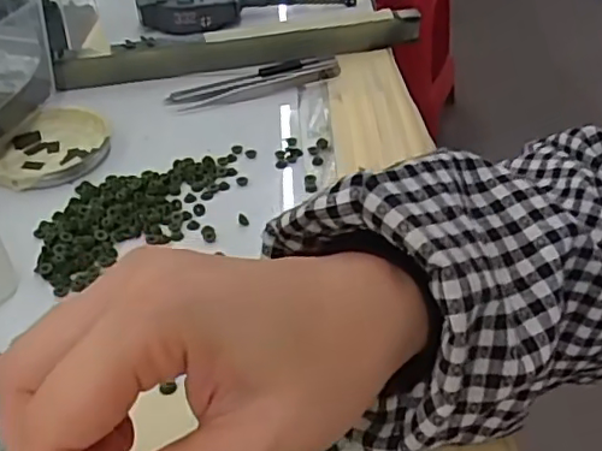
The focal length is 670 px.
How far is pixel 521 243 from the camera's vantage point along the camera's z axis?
0.243 metres

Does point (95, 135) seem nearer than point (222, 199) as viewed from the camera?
No

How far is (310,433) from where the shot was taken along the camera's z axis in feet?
0.603

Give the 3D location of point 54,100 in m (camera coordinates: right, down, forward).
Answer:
(-0.172, -0.087, 0.467)

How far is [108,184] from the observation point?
405mm

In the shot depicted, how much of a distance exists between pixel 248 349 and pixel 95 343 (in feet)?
0.127

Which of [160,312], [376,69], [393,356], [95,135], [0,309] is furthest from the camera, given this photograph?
[376,69]

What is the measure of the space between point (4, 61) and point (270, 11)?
9.67 inches

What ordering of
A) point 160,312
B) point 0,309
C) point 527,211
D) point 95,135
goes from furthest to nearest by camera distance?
point 95,135 → point 0,309 → point 527,211 → point 160,312

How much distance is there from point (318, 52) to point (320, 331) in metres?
0.382

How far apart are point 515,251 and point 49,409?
161mm

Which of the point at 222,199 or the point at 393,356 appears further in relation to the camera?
the point at 222,199

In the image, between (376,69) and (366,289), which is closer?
(366,289)

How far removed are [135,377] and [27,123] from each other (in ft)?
1.094

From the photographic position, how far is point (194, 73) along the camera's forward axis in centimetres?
51.4

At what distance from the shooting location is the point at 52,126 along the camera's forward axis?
456 millimetres

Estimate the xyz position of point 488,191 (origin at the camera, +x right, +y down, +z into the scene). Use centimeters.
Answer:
(6.9, -1.3, 25.1)

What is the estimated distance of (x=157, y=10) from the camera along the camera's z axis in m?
0.561

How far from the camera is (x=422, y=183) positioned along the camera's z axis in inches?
8.81

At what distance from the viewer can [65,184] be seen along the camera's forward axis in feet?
1.336

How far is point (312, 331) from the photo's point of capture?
184 millimetres

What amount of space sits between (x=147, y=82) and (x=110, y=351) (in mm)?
367

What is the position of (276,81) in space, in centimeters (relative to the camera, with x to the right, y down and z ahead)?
(-1.8, -10.6, 49.2)
